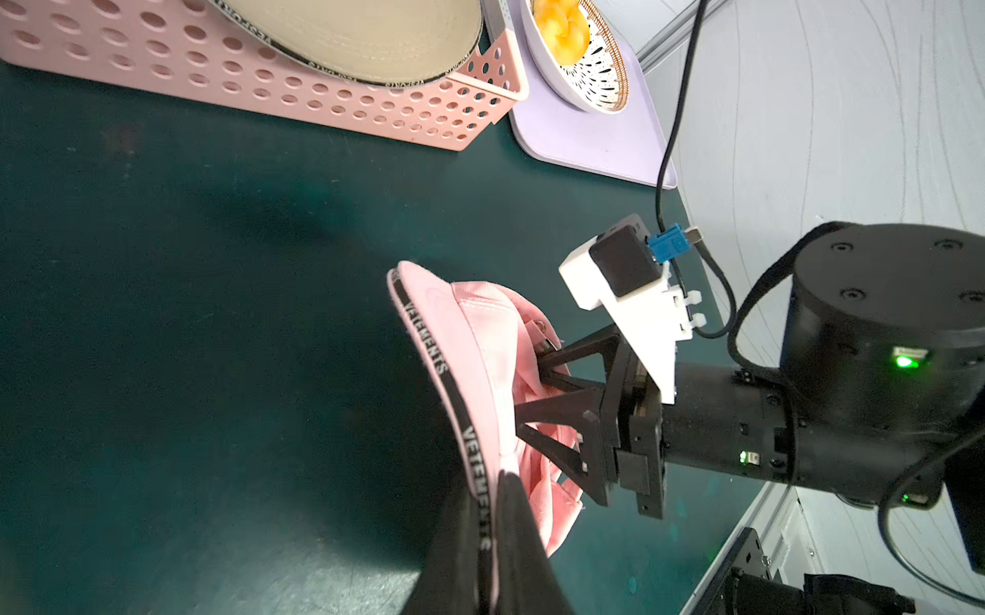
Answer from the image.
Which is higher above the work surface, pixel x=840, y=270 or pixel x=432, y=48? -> pixel x=840, y=270
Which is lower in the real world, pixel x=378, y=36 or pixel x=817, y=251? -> pixel x=378, y=36
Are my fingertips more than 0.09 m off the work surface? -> yes
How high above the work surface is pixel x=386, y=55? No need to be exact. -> 0.10 m
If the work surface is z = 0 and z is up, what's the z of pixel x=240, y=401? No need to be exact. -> 0.00 m
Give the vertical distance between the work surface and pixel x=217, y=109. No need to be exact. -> 0.00 m
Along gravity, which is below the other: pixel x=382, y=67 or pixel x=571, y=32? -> pixel x=571, y=32
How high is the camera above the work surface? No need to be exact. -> 0.23 m
